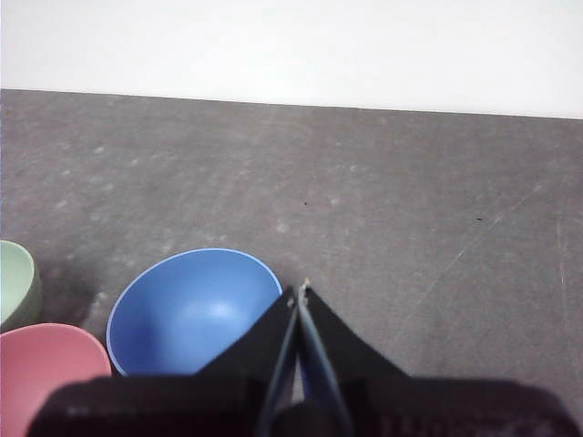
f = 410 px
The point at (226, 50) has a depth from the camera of 756 millimeters.
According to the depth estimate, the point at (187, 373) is 374 millimeters from the camera.
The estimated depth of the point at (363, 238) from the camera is 511 millimeters.
